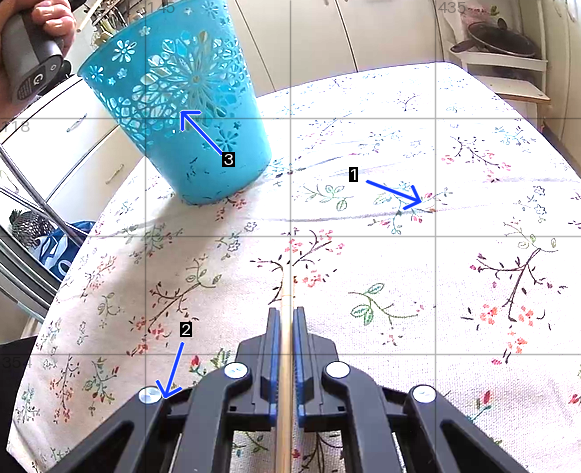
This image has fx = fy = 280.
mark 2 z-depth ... 6.2 centimetres.
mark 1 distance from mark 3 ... 16.7 centimetres.
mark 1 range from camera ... 15.5 centimetres.
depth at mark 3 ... 16.7 centimetres.
